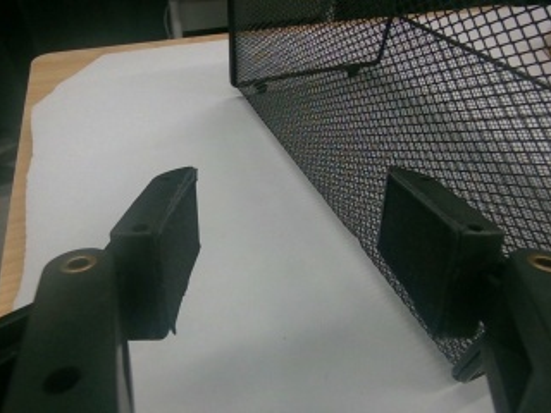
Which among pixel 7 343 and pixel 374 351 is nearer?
pixel 7 343

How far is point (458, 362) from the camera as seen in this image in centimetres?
16.8

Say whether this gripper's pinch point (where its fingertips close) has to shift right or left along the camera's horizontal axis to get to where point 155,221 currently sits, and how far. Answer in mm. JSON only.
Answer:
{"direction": "left", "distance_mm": 29}

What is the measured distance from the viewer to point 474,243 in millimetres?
79

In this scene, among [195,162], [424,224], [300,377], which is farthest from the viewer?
[195,162]

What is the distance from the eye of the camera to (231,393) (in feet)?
0.54

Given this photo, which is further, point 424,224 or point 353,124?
point 353,124

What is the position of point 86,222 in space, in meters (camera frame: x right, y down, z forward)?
(-0.122, 0.011, 0.238)

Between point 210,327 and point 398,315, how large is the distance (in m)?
0.10

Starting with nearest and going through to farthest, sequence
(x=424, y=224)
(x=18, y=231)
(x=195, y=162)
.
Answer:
(x=424, y=224)
(x=18, y=231)
(x=195, y=162)

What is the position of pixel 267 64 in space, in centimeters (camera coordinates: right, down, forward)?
(-0.8, -13.6, 35.8)

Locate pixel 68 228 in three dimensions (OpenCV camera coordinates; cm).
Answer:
(-13.2, 1.4, 23.4)

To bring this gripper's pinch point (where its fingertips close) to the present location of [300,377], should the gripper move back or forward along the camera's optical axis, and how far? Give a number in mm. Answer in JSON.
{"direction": "forward", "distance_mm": 64}

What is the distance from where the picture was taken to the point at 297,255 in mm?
224

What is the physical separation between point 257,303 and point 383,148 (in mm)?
175

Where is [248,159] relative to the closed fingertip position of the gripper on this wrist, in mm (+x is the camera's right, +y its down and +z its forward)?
(-23, -33, 187)

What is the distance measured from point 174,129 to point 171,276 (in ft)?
0.85

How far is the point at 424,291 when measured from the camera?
0.302 ft

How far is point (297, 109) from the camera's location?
1.134 ft

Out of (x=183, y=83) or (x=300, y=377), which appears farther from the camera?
(x=183, y=83)

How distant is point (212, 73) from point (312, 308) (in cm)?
30.8

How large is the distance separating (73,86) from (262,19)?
0.688 ft

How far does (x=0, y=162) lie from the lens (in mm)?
1375

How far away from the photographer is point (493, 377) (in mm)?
76

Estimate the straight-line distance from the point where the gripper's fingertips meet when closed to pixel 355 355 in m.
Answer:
0.11

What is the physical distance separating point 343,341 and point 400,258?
3.80 inches

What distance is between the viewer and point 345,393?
0.17 m
